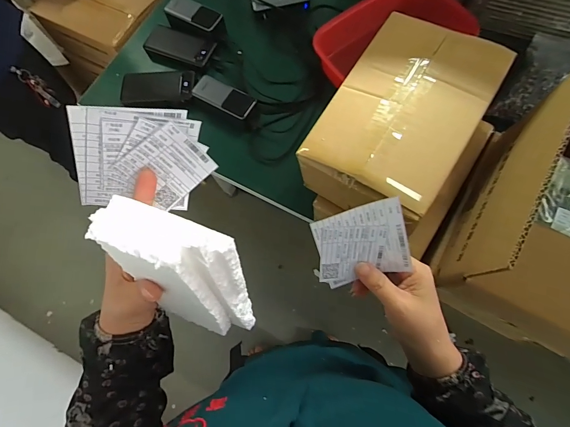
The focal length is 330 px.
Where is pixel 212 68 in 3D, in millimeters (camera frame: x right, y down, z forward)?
(-160, -322, 732)

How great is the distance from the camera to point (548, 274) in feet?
1.35

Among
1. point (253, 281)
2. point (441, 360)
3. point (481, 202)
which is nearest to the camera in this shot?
point (441, 360)

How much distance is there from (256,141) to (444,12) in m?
0.47

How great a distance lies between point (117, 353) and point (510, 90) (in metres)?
0.78

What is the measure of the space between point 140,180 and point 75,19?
3.018ft

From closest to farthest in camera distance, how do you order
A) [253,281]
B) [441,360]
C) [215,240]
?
[215,240]
[441,360]
[253,281]

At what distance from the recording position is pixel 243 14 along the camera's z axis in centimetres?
79.3

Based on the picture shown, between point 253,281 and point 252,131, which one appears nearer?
point 252,131

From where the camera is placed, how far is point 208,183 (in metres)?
1.45

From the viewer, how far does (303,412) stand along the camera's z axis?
263 millimetres

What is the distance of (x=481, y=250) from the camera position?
13.46 inches

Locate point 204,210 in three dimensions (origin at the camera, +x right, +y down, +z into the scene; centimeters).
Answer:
(-35.7, -1.2, 146.8)

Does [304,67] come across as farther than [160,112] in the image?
Yes

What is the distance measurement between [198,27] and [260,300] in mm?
1027

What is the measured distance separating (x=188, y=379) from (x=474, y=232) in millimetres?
1112

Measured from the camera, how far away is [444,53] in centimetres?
43.6

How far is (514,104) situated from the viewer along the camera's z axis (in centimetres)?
62.9

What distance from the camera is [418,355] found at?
1.026ft

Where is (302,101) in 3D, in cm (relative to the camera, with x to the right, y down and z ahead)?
(3.7, -23.6, 69.9)

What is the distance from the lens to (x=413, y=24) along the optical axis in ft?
1.50

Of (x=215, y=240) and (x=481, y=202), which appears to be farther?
(x=481, y=202)

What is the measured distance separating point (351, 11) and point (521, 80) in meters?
0.36
